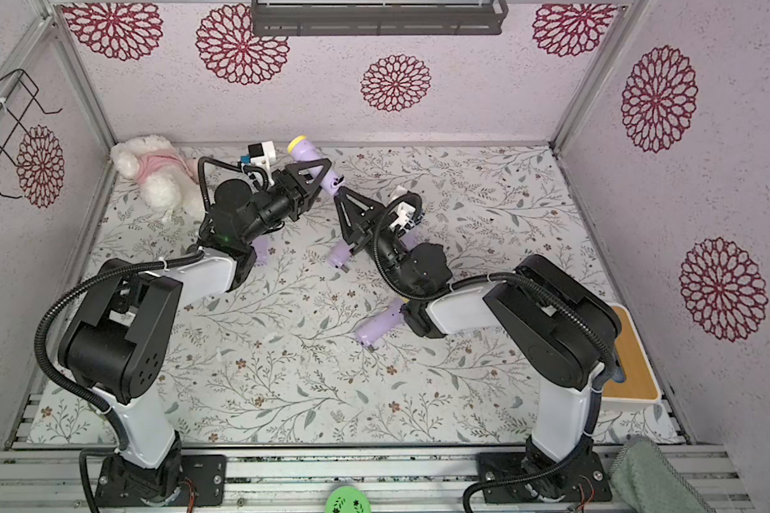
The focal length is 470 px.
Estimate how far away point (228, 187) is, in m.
0.707
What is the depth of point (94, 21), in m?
0.999
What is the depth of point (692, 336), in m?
0.854
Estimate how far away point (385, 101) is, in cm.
118.5
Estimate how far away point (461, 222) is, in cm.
108.3
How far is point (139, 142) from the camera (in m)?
1.101
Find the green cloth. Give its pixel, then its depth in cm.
(663, 499), 71.3 cm
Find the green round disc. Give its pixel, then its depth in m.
(347, 507), 0.692 m
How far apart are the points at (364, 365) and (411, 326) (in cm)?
17.1
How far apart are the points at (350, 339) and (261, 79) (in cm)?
62.3
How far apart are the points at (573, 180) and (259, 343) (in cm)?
90.0
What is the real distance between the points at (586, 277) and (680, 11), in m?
0.537
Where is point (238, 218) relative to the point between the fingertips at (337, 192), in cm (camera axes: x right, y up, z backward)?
-15.2, -3.9, 12.0
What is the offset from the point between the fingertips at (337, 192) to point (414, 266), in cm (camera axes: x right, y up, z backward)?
10.7, -10.9, 12.7
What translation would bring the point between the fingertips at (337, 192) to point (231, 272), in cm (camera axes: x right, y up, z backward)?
-16.0, -11.6, 13.4
